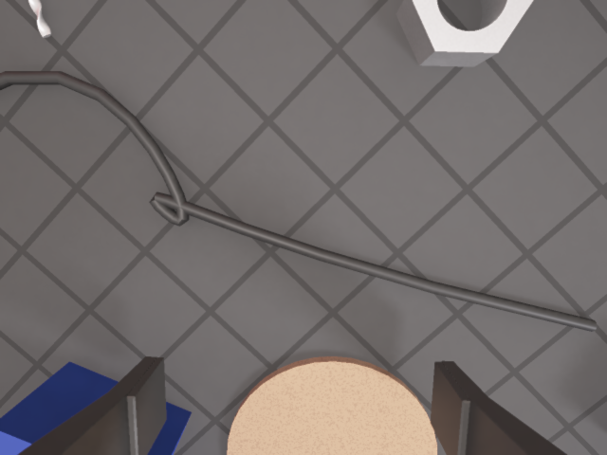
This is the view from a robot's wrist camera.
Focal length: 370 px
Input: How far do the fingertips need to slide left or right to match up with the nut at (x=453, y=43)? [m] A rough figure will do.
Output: Right: 0.05 m.
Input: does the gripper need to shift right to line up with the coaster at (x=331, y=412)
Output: Yes.
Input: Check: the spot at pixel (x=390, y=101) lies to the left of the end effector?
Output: No.
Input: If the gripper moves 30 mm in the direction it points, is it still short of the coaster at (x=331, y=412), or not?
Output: No.
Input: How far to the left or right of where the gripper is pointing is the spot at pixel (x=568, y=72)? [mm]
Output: Right: 92 mm.
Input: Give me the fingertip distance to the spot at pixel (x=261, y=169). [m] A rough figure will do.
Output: Approximately 0.08 m.
